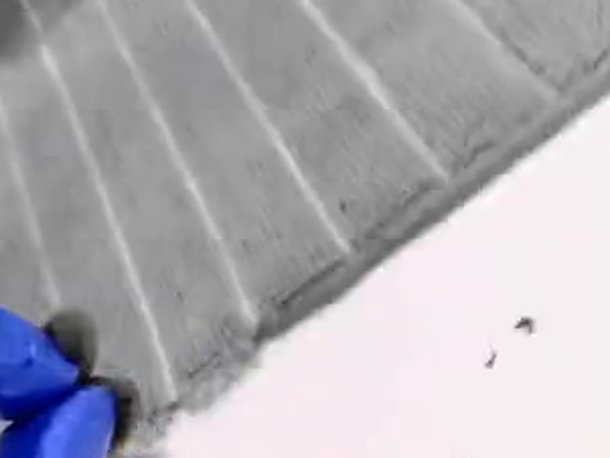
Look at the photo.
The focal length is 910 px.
3D dist point (331, 9) to point (560, 41) - 0.049 meters
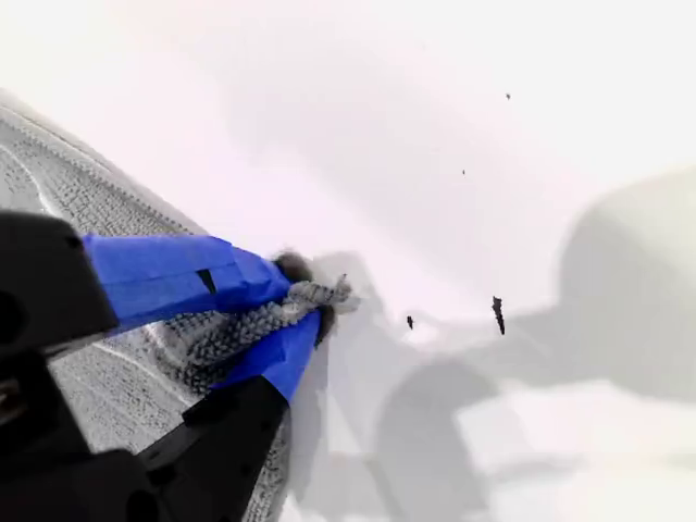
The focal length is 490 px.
3D dist point (261, 181) to point (212, 85) - 0.028 meters
